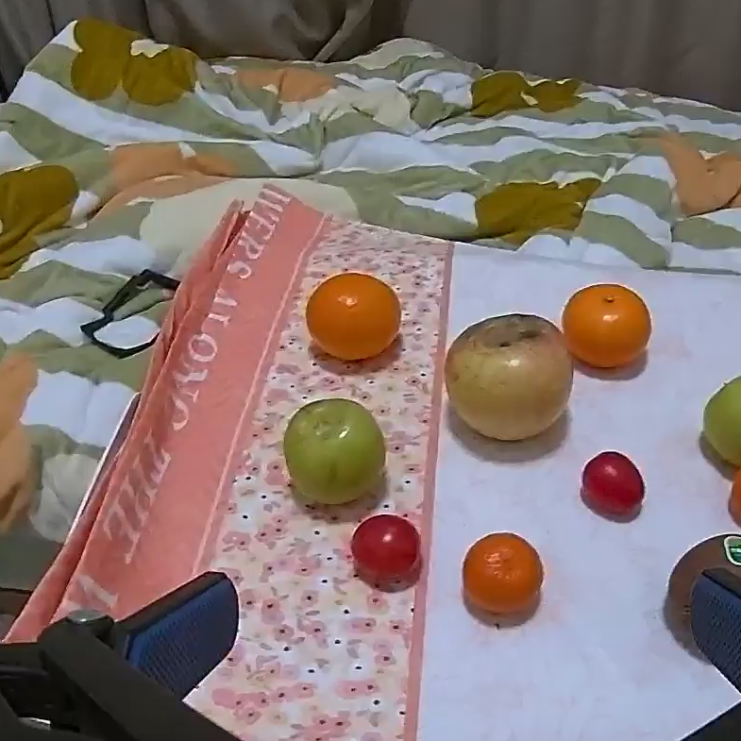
Suppose the frame gets spun around a half turn. Would the small red tomato @ x=613, y=481 then be to the left or right of the tangerine @ x=350, y=311?
left
Reading the image from right to left, which do you come to first, the tangerine @ x=350, y=311 or the small red tomato @ x=613, y=481?
the small red tomato
